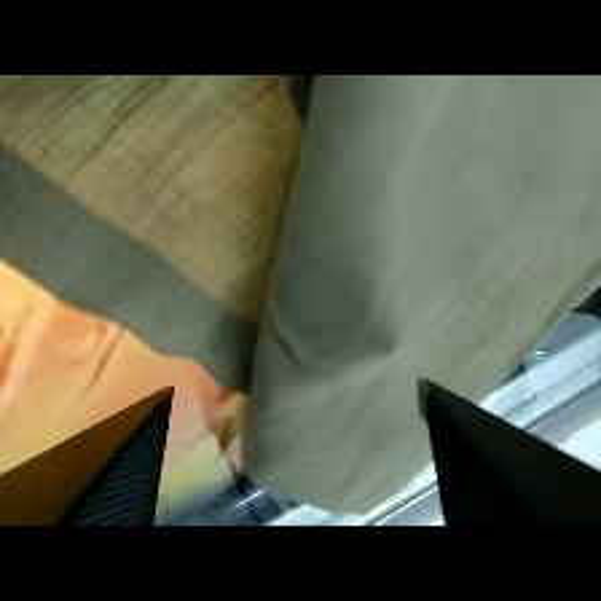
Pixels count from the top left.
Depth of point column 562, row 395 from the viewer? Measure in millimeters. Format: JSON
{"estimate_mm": 274}
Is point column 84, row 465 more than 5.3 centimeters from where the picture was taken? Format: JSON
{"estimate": true}
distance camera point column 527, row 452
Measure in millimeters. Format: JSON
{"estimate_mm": 90}
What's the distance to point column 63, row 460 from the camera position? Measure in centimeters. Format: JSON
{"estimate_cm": 8.8}
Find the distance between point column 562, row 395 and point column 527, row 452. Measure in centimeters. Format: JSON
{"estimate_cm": 20.3}
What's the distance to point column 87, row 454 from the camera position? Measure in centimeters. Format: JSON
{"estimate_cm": 8.9}
